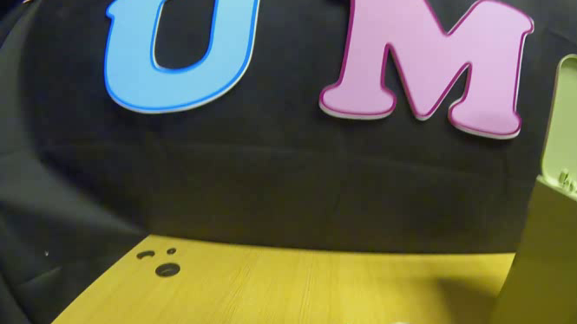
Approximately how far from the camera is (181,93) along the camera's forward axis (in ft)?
1.498

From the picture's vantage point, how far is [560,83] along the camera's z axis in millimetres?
208

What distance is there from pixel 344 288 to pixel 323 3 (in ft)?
1.856

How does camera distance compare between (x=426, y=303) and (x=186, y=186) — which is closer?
(x=426, y=303)

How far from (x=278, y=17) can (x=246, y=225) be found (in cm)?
45.4

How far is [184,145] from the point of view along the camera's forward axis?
1.660 ft

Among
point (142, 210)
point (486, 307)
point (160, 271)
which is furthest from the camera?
point (142, 210)

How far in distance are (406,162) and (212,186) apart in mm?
364

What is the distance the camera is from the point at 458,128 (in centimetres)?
41.2

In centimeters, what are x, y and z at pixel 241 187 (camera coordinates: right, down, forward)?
(-9.0, 5.2, 53.0)

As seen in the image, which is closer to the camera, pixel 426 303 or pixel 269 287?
pixel 426 303

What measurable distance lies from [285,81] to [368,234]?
0.368m

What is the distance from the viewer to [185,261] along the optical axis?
566 millimetres

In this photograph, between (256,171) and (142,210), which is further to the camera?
(142,210)

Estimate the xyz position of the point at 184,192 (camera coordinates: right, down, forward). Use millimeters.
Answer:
(-218, 62, 555)

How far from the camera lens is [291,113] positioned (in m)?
0.456

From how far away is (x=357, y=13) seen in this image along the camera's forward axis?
382mm

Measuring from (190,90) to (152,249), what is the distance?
1.444ft

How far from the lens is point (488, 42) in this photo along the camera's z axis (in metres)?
0.352

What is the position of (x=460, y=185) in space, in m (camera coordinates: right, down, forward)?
(0.315, 0.039, 0.452)

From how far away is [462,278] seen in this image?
447mm

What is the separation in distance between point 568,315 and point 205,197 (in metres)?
0.607

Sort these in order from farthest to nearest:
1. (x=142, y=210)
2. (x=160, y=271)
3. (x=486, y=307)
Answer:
1. (x=142, y=210)
2. (x=160, y=271)
3. (x=486, y=307)
